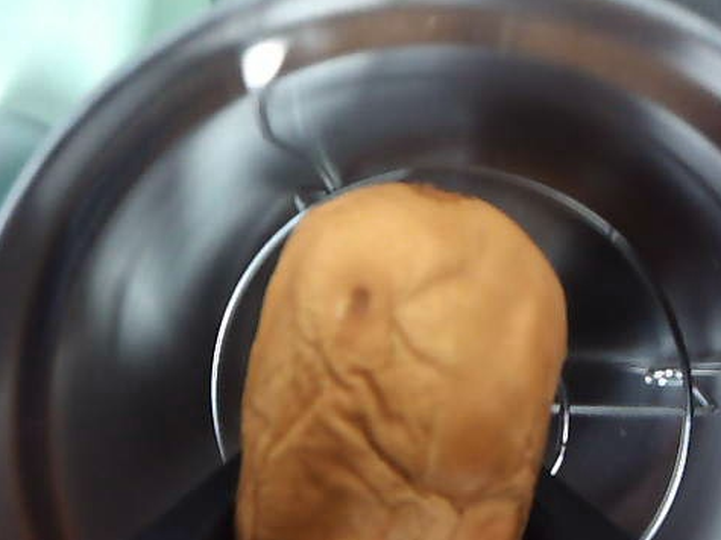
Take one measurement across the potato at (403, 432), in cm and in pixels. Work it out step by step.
Actual size ≈ 4.2 cm
Edge pixels: (242, 423), (545, 441)
Apparent size = √((545 − 242)² + (441 − 423)²) = 304 px
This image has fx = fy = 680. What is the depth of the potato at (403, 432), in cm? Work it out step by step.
Depth = focal length × actual size / apparent size = 680 × 4.2 / 304 = 9.4 cm
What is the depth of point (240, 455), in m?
0.114
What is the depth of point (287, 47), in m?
0.125
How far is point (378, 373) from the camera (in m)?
0.088
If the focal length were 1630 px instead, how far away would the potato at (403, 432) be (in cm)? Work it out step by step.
Depth = focal length × actual size / apparent size = 1630 × 4.2 / 304 = 22.5 cm
